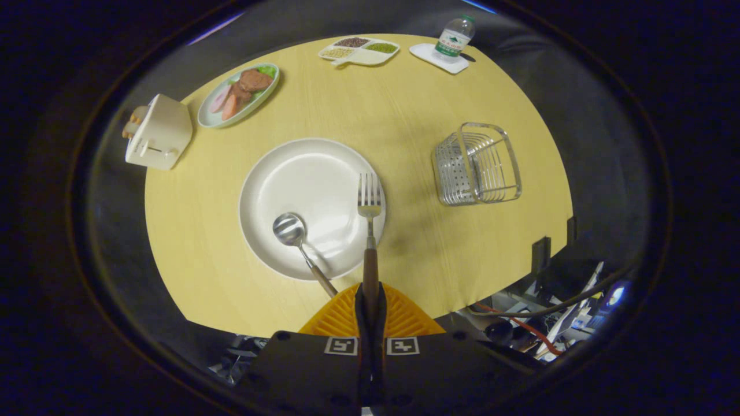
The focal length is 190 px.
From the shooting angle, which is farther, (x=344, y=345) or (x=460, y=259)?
(x=460, y=259)

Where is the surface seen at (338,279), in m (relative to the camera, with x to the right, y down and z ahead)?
(-0.055, 0.114, 0.274)

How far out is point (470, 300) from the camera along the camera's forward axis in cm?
27.6

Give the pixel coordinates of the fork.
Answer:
(370,219)

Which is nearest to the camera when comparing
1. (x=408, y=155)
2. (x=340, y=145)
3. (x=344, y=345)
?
(x=344, y=345)

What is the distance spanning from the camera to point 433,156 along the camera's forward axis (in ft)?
0.908

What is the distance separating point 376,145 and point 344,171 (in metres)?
0.074

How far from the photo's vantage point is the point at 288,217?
0.269 m

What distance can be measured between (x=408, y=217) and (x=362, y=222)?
7.0cm

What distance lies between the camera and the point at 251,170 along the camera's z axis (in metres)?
0.240

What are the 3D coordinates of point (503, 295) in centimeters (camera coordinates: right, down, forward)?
(90.7, 64.1, 98.2)

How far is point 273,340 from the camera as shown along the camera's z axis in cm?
5.6

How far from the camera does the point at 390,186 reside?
284mm

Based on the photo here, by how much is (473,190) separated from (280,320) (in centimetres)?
37.9

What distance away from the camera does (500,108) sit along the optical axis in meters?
0.313

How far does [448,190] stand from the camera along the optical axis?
9.72 inches

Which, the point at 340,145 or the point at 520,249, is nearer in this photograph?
the point at 340,145

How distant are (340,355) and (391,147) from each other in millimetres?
304
